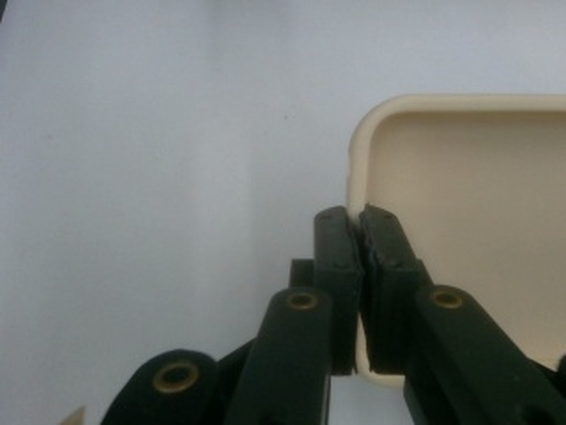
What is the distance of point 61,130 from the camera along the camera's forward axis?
0.193m

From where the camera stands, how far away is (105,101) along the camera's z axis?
19.9 cm

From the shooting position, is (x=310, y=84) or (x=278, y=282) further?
(x=310, y=84)

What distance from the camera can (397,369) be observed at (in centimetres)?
7.1

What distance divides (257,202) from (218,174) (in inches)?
0.93

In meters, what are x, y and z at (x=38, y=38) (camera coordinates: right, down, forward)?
(-0.125, -0.090, 0.209)

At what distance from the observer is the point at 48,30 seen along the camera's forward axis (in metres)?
0.211

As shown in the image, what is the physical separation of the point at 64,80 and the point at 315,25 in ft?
0.451

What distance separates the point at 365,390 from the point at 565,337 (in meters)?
0.086

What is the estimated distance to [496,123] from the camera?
3.33 inches

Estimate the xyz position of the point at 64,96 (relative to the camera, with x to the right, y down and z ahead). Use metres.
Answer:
(-0.107, -0.057, 0.199)

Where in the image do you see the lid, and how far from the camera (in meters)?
[543,231], 0.089 meters

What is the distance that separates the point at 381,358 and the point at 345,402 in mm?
99

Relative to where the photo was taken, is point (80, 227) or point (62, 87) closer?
point (80, 227)

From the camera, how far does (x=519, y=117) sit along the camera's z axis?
0.083 meters

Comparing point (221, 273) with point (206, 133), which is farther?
point (206, 133)

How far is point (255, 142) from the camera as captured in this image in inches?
7.70

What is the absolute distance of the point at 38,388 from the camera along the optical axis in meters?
0.155
